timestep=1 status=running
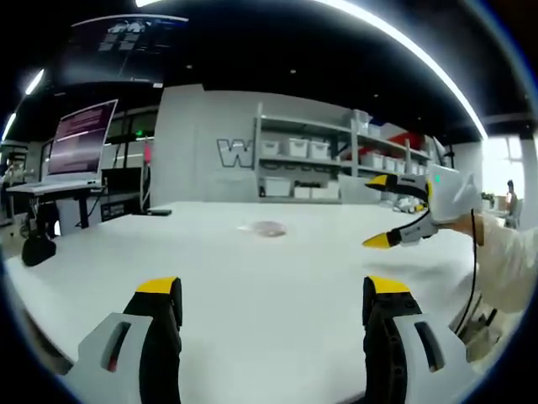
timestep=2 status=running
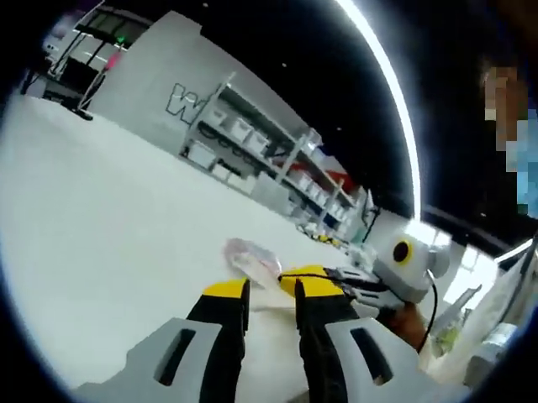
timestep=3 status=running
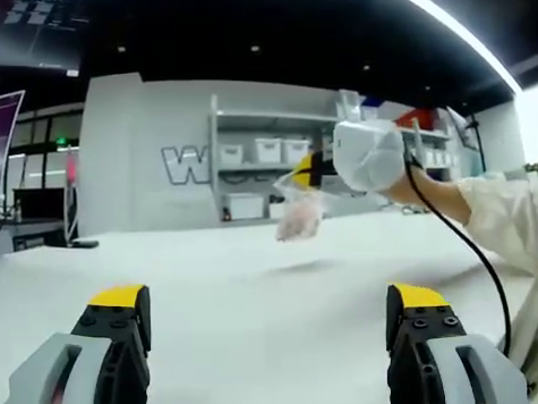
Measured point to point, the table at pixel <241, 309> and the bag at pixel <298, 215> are 19 cm apart.
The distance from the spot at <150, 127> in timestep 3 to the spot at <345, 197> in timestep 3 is 300 cm.
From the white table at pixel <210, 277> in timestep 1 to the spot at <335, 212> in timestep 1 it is 80 cm.
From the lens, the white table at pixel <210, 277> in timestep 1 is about 22 cm away.
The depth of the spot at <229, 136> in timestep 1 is 278 cm.
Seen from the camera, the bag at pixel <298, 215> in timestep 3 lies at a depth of 38 cm.
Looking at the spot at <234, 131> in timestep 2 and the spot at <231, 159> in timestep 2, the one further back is the spot at <231, 159> in timestep 2.
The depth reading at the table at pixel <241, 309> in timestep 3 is 23 cm.
